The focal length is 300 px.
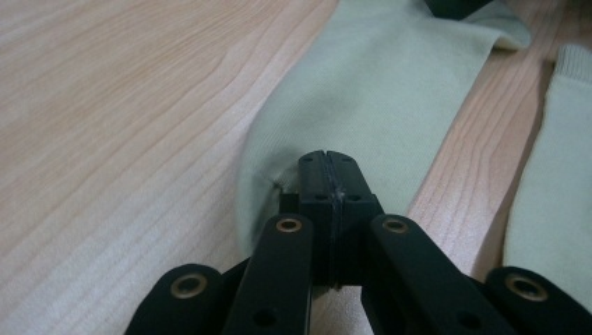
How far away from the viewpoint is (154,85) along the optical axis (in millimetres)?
129

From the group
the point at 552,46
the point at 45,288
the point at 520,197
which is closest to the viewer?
the point at 45,288

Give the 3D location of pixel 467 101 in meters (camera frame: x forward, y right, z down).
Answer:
(0.136, 0.078, -0.030)

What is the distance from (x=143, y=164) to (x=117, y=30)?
7.4 cm

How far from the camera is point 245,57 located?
13.8 cm

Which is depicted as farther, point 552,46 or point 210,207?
point 552,46

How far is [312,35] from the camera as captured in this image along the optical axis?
0.147 m

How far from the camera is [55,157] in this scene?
11.3 centimetres

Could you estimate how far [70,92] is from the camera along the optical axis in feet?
0.412

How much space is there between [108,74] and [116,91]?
11mm

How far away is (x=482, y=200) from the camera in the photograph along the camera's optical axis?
0.381 ft

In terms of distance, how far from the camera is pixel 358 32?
133 millimetres

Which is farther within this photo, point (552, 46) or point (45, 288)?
point (552, 46)

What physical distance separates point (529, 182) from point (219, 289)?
0.125 meters

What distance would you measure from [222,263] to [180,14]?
122 mm

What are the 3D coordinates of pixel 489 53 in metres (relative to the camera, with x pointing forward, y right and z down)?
(0.149, 0.097, -0.057)

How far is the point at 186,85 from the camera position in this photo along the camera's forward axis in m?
0.130
